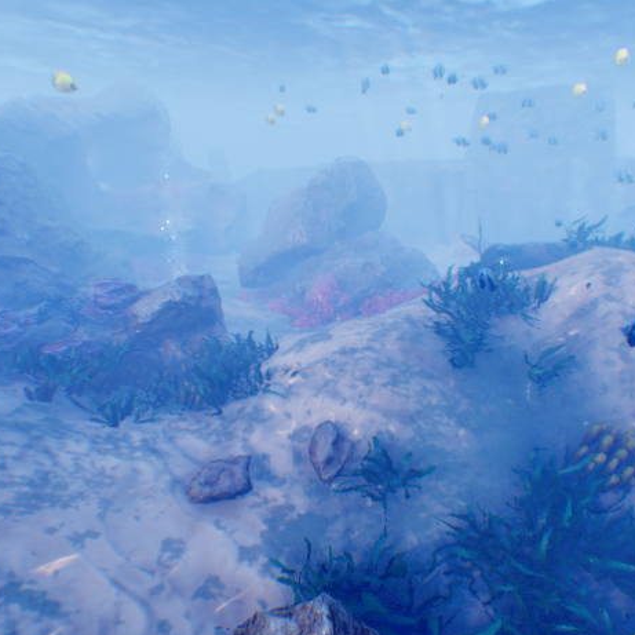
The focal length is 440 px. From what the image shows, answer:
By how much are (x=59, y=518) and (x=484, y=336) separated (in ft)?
29.5

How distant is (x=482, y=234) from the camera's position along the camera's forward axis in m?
31.4

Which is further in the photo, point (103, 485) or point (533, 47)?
point (533, 47)

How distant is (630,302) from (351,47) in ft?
88.7

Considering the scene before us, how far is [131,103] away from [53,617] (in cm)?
2967

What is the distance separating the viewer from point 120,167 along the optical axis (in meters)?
31.0

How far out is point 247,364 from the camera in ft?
33.7

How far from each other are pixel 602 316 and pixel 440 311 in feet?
11.3

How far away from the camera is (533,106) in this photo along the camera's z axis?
3287cm

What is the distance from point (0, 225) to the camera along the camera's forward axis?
1355 centimetres

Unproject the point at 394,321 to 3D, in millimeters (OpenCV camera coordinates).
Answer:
(1992, 141, 11156)

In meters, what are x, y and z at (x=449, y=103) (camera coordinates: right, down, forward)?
(16.74, -26.55, 56.23)

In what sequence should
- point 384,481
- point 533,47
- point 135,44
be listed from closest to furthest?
point 384,481
point 533,47
point 135,44

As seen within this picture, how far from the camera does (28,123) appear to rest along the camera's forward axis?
70.3ft

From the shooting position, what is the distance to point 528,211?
1234 inches

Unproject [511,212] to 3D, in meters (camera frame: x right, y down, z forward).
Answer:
(14.04, -7.42, 31.60)

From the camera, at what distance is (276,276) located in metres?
20.7

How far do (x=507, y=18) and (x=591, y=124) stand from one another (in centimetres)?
1288

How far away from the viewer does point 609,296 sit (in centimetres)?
961

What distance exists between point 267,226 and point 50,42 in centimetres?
2214

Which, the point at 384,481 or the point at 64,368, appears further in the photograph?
the point at 64,368

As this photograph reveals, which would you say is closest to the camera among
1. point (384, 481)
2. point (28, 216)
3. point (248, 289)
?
point (384, 481)

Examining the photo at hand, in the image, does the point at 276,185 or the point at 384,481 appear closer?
the point at 384,481
